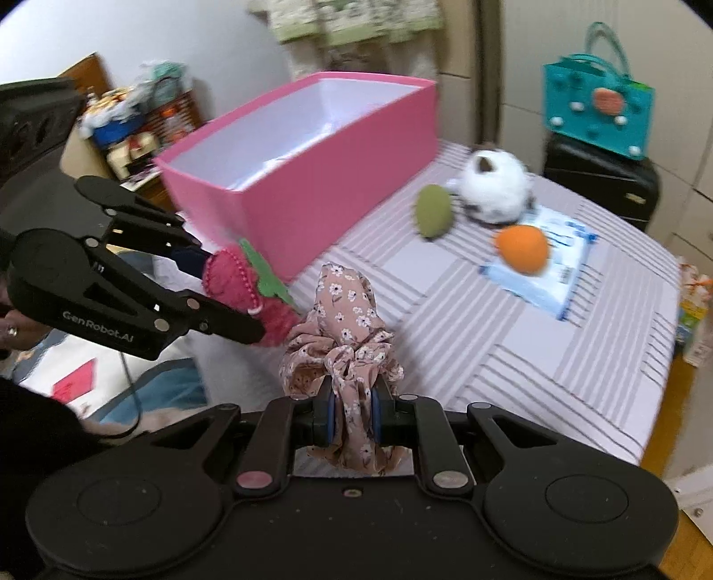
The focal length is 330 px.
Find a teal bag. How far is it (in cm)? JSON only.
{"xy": [595, 103], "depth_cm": 51.1}
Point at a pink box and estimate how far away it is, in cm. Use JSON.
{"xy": [288, 170], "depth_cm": 24.1}
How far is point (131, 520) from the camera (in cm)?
3.8
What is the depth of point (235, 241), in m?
0.29
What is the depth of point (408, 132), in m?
0.33
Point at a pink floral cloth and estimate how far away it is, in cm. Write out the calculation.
Pixel: (342, 339)
Edge pixels: (284, 388), (394, 358)
Size in the image = √((394 − 284)² + (388 − 358)²) = 114 px
Physical size ≈ 5.2 cm
Depth = focal length × physical size ÷ size in the image = 330 × 5.2 ÷ 114 = 15.1 cm
